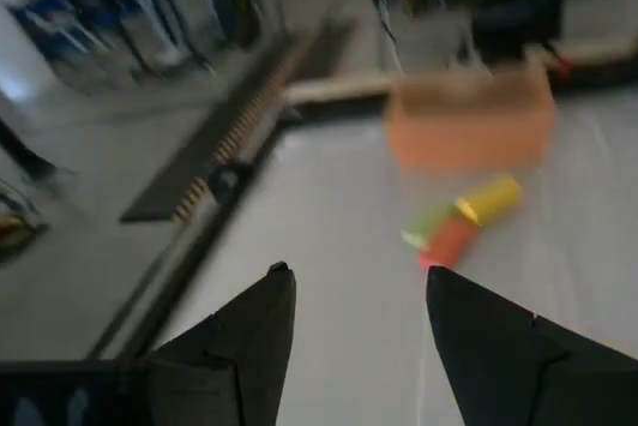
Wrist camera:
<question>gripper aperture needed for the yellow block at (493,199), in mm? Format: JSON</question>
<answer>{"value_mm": 35}</answer>
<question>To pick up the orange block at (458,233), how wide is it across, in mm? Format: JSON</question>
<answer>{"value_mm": 29}</answer>
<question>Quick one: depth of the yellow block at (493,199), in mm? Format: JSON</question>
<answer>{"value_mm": 395}</answer>
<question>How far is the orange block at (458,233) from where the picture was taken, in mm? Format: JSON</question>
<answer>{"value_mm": 380}</answer>
